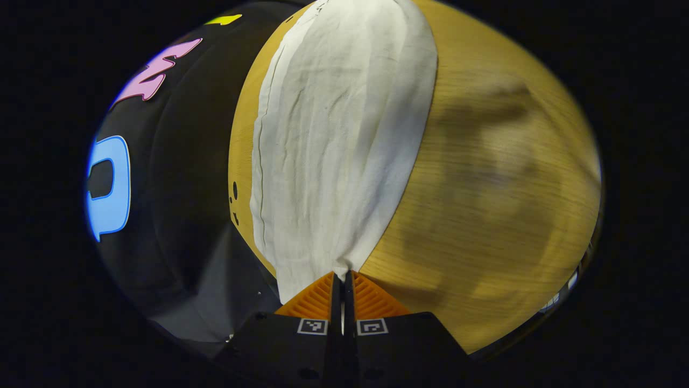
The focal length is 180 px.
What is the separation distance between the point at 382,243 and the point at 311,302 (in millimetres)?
69

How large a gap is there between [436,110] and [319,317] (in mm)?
149

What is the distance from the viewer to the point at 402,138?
0.097 meters

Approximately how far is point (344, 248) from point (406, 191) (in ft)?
0.245

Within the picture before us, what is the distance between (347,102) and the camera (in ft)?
0.393

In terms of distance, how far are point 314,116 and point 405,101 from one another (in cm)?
9.1

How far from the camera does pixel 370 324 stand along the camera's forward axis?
60 millimetres

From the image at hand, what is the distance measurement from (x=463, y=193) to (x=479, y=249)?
3.9cm

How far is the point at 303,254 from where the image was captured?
0.191 m

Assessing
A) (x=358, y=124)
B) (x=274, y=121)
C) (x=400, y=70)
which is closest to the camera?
(x=400, y=70)

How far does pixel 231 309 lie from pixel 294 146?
27.26 inches

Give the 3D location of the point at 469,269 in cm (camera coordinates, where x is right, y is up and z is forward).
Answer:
(7.7, -5.0, 7.6)

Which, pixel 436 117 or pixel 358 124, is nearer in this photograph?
pixel 436 117

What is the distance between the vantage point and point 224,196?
0.552 meters

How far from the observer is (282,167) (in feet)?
0.646

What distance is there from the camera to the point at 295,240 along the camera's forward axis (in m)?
0.197

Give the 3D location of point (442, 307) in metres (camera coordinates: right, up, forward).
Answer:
(0.074, -0.094, 0.087)

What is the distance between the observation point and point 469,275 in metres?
0.076

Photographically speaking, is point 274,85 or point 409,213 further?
point 274,85

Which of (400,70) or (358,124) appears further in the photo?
(358,124)

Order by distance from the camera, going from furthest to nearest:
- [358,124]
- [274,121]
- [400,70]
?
[274,121], [358,124], [400,70]

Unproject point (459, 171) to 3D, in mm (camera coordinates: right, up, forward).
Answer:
(63, 16, 78)

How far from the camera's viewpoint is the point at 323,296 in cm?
9.9
